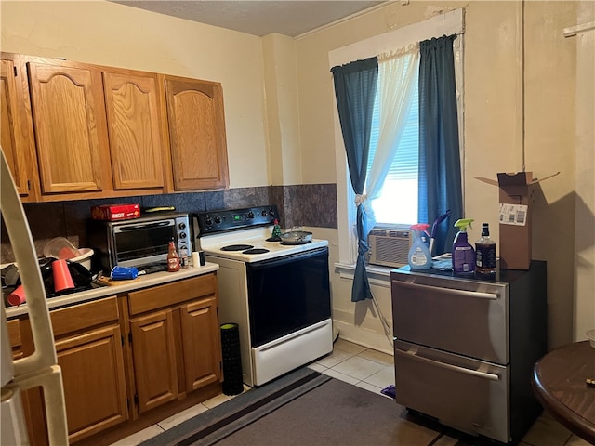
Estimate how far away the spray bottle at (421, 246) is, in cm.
242.0
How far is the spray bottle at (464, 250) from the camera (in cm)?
225.8
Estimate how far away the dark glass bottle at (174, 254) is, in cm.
263.1
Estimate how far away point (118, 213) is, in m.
2.533
